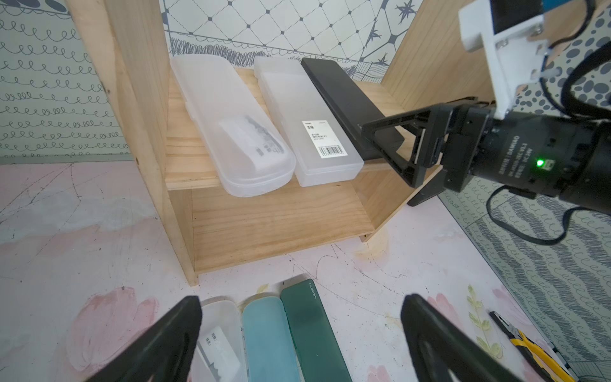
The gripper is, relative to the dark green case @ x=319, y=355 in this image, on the left.
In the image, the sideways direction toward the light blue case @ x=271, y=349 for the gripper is left.
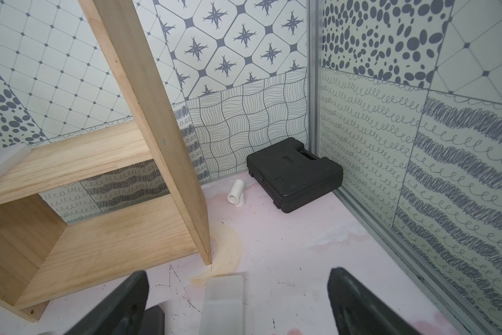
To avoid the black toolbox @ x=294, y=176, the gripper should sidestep left.
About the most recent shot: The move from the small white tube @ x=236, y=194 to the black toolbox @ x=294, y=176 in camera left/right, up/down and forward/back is 16 cm right, 5 cm up and 1 cm back.
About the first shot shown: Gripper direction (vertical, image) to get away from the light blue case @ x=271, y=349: up.
